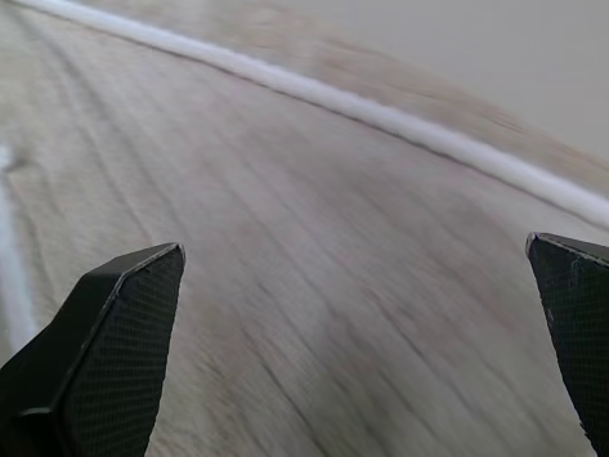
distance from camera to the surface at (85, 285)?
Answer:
0.073 m
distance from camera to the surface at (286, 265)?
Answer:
0.155 m
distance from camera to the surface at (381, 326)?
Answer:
0.137 m
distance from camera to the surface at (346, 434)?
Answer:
0.119 m
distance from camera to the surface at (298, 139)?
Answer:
0.193 m
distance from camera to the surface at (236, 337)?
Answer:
0.140 m
